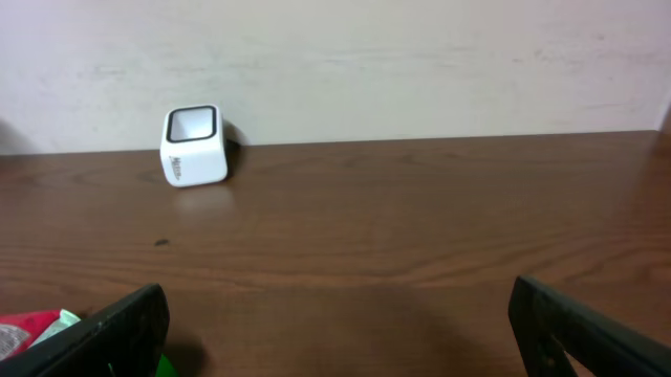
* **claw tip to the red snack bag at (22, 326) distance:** 0.307 m
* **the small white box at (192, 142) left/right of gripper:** Left
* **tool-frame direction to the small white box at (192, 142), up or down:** Down
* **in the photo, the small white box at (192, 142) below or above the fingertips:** Above
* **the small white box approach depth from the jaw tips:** 0.381 m
